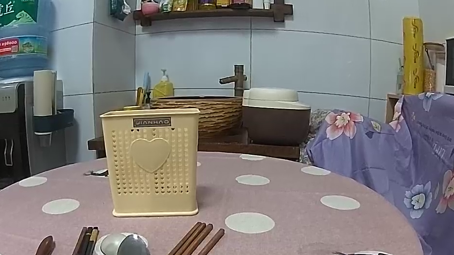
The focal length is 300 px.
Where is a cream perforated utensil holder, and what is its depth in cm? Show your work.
Location: (150, 145)
Endpoints: (107, 163), (196, 161)
Span in the image = √((196 - 107)² + (163 - 161)²) = 89 px
Actual span ≈ 13.0 cm
Depth = focal length · actual span / span in the image = 300 · 13.0 / 89 = 43.8 cm
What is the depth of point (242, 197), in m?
0.527
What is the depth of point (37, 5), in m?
0.879
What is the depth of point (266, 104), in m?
0.923
